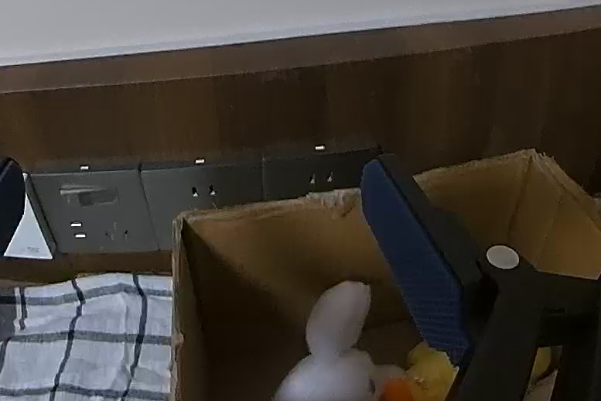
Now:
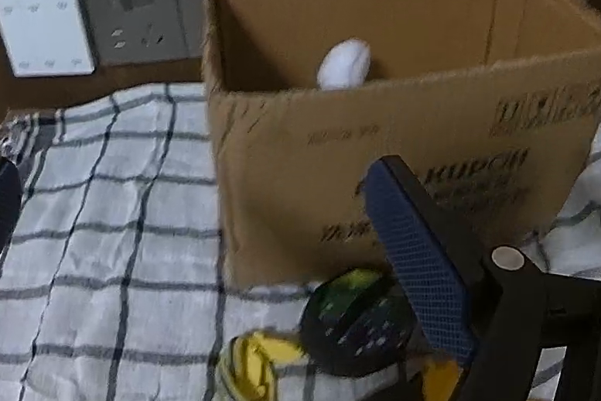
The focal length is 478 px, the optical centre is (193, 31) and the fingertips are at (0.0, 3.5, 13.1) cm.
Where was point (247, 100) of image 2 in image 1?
out of view
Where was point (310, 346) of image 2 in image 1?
out of view
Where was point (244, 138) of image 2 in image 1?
out of view
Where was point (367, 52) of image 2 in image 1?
[366, 295]
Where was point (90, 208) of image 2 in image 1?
out of view
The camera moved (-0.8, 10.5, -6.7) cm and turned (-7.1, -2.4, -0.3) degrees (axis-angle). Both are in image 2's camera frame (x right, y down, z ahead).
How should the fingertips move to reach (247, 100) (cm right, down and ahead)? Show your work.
Same point in image 1: out of view, so can't triangulate
Depth ≈ 19.5 cm
Right of the camera = (x − centre x) × depth ÷ focal length = (247 − 193) × 19.5 ÷ 478 = 2.2 cm
Down from the camera = (y − centre y) × depth ÷ focal length = (100 − 31) × 19.5 ÷ 478 = 2.8 cm
From the fingertips = (right, down, depth) − fingertips = (2.2, 2.8, 19.5) − (0.0, 3.5, 13.1) = (2.2, -0.7, 6.4) cm
Between the fingers? no
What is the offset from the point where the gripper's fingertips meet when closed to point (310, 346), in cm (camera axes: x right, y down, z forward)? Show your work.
Same point in image 1: out of view, so can't triangulate
Depth ≈ 19.8 cm
Right of the camera ≈ 5.9 cm
Down from the camera ≈ 15.9 cm
From the fingertips = (right, down, depth) − fingertips = (5.9, 15.9, 19.8) − (0.0, 3.5, 13.1) = (5.9, 12.4, 6.7) cm
Between the fingers? no
